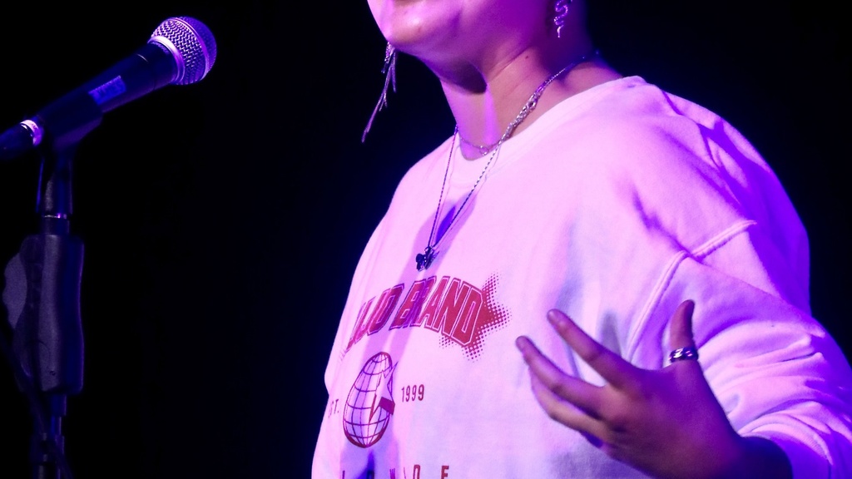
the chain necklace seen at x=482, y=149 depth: 1.04 meters
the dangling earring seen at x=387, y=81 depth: 1.11 meters
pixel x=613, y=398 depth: 0.70 meters
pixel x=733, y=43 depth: 1.18 meters
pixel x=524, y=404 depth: 0.88 meters
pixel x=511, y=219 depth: 0.94 meters
